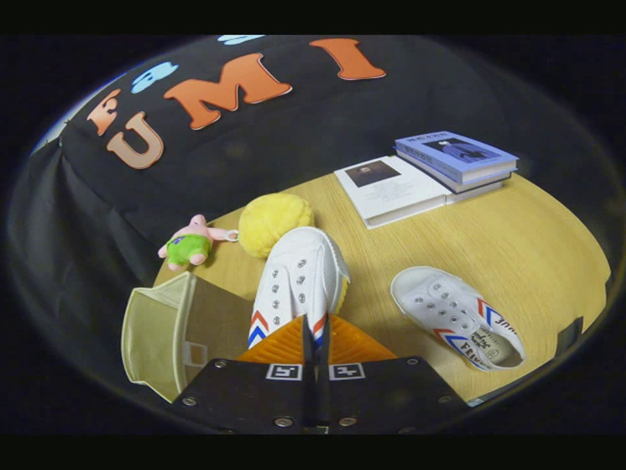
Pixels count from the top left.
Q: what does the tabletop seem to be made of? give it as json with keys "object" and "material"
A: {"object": "tabletop", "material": "wood"}
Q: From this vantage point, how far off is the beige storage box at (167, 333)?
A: 27.1 cm
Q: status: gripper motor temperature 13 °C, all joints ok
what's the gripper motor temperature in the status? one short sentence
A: the gripper motor is at 13 °c.
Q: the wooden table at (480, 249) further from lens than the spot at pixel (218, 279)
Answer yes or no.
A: no
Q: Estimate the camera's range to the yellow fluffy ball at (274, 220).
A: 35.3 cm
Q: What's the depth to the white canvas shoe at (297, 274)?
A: 15.4 cm
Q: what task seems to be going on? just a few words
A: gripping or moving a shoe
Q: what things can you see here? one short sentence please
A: there are two white shoes, some books, a yellow plush thing, a pink and green toy, a beige bin and some colorful letters on a dark cloth.
